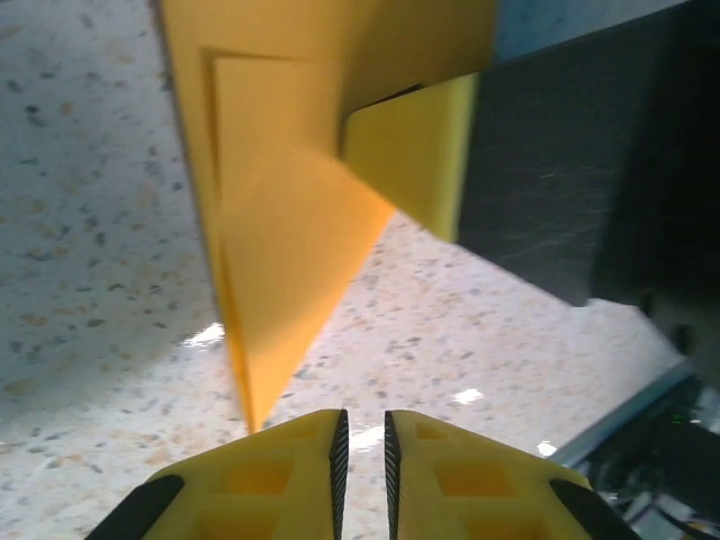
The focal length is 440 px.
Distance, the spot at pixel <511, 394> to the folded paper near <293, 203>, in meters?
0.16 m.

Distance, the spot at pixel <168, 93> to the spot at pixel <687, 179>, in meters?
0.11 m.

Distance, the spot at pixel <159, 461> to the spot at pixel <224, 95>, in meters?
0.09 m.

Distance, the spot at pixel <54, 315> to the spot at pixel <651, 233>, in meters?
0.13 m.

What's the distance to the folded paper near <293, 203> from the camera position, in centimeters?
11 cm.

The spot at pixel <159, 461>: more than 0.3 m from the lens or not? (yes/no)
No.

